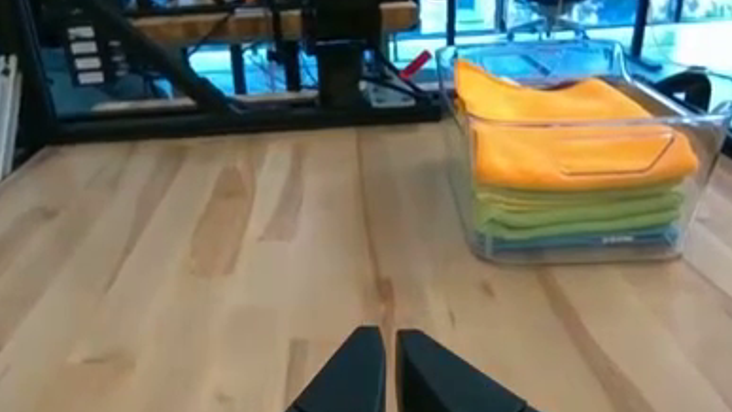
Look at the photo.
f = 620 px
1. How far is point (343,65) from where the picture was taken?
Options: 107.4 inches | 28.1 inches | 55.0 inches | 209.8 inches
28.1 inches
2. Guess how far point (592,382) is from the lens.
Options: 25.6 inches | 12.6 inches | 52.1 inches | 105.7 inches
12.6 inches
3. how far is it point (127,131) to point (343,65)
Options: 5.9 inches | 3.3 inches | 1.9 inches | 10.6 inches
10.6 inches
